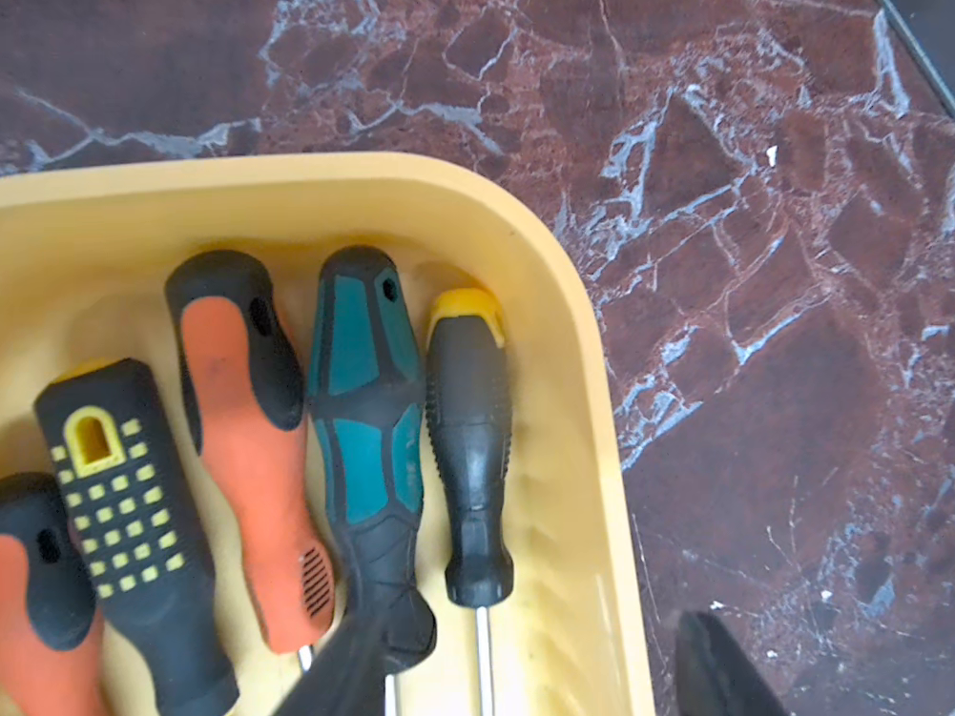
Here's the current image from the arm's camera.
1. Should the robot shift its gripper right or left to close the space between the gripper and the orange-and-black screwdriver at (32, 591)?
left
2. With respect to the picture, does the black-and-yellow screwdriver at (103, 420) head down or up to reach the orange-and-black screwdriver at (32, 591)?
down
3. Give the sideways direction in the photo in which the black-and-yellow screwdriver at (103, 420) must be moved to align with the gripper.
right
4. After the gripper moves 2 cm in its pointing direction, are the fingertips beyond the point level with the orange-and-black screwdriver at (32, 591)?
no
